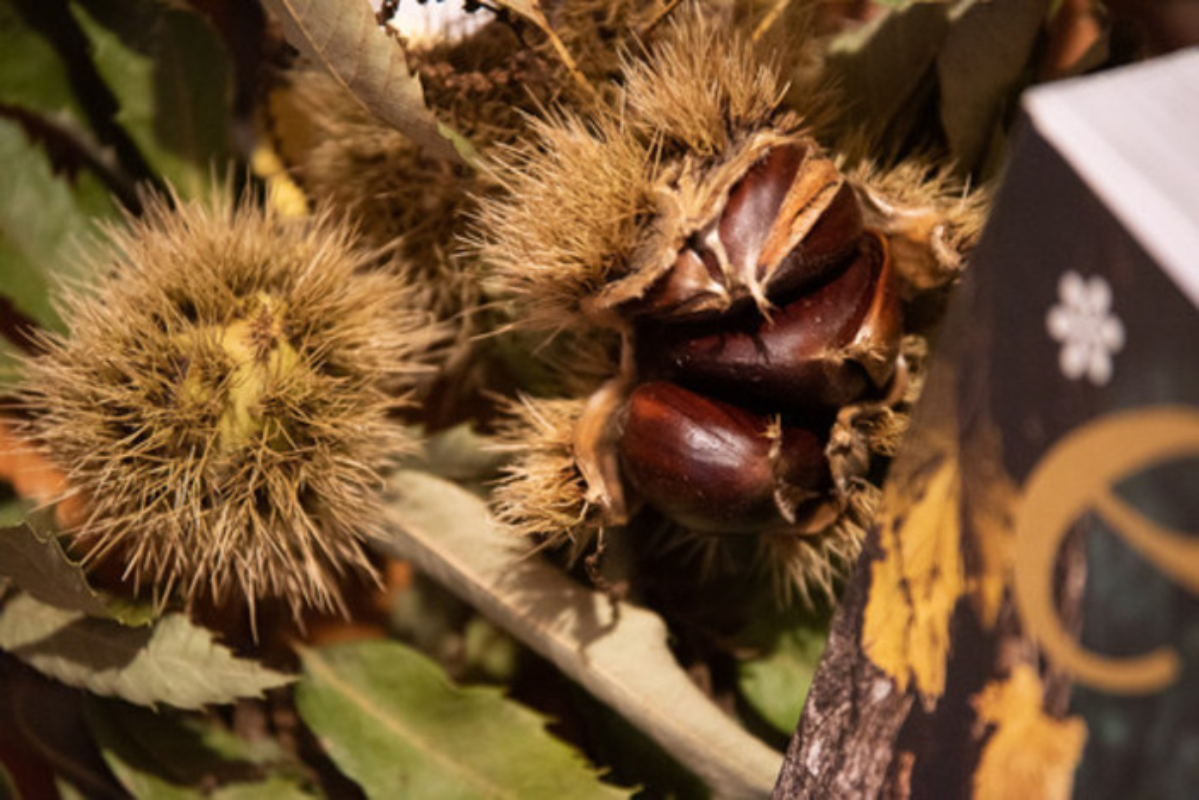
Looking at the spiny chestnut husk seen at 716,306, how wide is it?
The spiny chestnut husk seen at 716,306 is approximately 6.8 cm in width.
Give me the width of the chestnut cluster seen at 760,354, please.
In reality, the chestnut cluster seen at 760,354 is 3.3 cm wide.
Tell me the actual length of the brown glossy chestnut seen at 791,344.
Tip to tip, the brown glossy chestnut seen at 791,344 measures about 3.1 cm.
